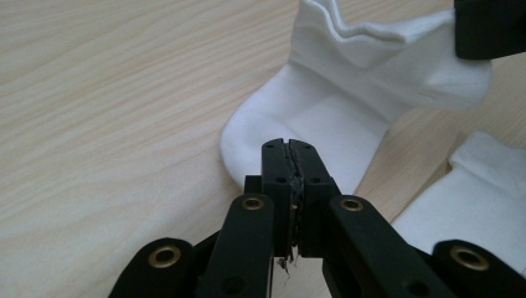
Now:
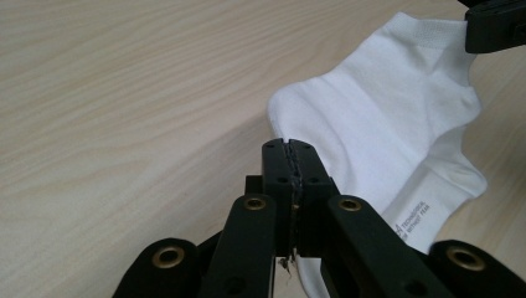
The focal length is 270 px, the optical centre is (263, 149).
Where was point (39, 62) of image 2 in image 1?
[30, 68]
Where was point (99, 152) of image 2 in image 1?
[93, 188]
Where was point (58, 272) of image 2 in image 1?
out of view
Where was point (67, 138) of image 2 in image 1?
[55, 169]
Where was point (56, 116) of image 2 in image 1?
[44, 138]
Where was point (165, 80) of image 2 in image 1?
[181, 89]
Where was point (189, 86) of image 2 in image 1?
[210, 98]
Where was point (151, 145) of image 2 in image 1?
[160, 179]
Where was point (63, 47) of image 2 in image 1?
[62, 49]
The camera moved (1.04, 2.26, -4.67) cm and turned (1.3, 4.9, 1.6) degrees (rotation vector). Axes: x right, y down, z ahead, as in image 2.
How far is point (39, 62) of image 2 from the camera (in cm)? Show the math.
Match in image 1: (30, 68)
Lens distortion: small
With the camera's turn undone = (30, 68) rotated by (-1.3, -4.9, -1.6) degrees = (-14, 76)
Parallax in x = -14 - 39 = -53 px
Pixels from centre = -14 - 263 = -277 px
Depth = (focal length × move right - pixels from centre × move ahead) / parallax = (270 × 1.04 - (-277) × (-4.67)) / (-53) = (280.8 - 1293.59) / (-53) = -1012.79 / (-53) = 19.1 cm
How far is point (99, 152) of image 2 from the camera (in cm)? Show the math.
Match in image 1: (93, 188)
Lens distortion: small
With the camera's turn undone = (93, 188) rotated by (-1.3, -4.9, -1.6) degrees = (59, 202)
Parallax in y = 202 - 152 = 50 px
Pixels from centre = 202 - 149 = 53 px
Depth = (focal length × move down - pixels from centre × move ahead) / parallax = (270 × 2.26 - 53 × (-4.67)) / 50 = (610.2 - (-247.51)) / 50 = 857.71 / 50 = 17.2 cm
